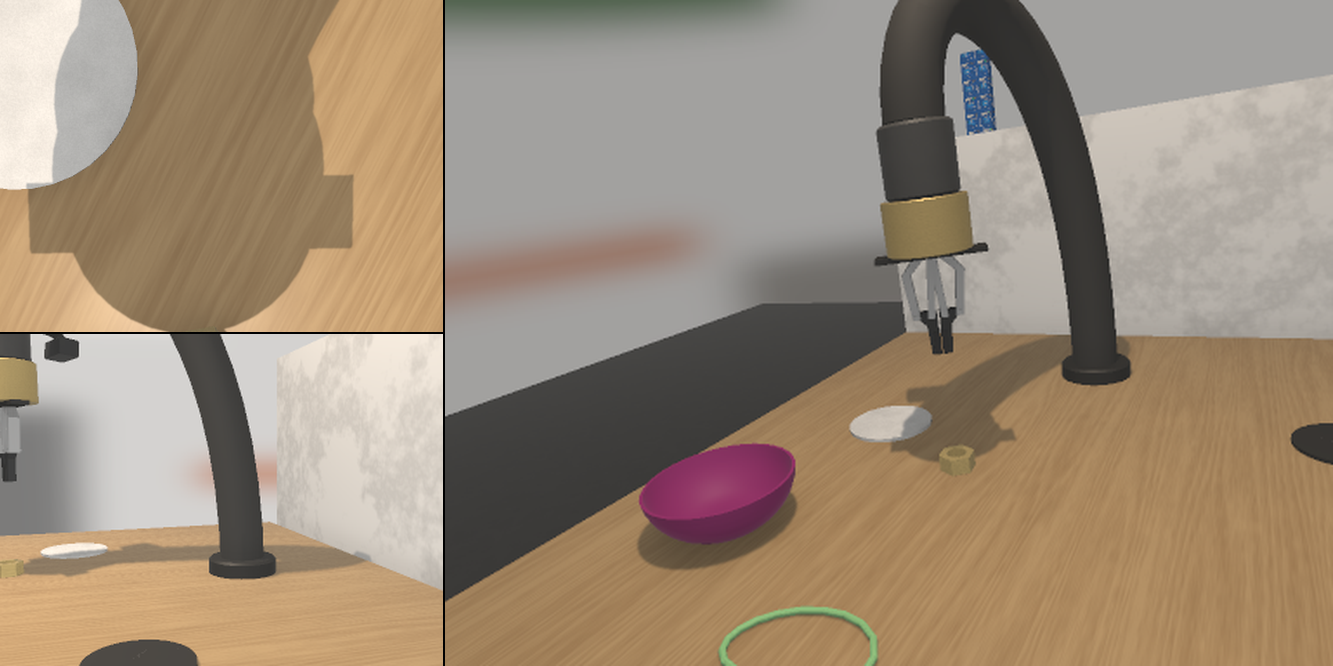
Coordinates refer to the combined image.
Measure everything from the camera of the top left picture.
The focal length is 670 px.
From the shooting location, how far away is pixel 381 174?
11.60 inches

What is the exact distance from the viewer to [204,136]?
0.945 ft

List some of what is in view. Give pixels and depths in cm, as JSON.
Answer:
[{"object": "coaster", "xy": [13, 63], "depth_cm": 27.7}]

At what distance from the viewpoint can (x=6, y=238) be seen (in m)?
0.281

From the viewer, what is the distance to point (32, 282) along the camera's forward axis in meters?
0.283

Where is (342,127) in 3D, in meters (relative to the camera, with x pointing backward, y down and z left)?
(-0.293, -0.016, -0.052)

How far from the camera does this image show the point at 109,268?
28.5 cm

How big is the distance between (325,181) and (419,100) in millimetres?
53

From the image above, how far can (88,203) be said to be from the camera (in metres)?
0.284

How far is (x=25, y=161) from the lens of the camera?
27.8 cm

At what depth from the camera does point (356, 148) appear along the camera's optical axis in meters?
0.294

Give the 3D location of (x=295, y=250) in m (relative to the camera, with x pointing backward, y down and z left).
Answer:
(-0.292, 0.037, -0.033)
